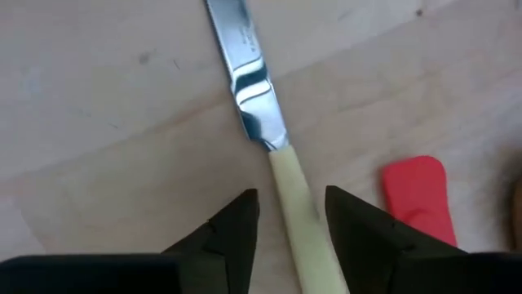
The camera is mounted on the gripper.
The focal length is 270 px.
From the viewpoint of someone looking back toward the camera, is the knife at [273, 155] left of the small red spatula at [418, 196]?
no
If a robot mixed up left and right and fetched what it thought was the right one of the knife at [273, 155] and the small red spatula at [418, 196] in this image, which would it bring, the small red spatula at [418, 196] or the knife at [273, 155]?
the knife
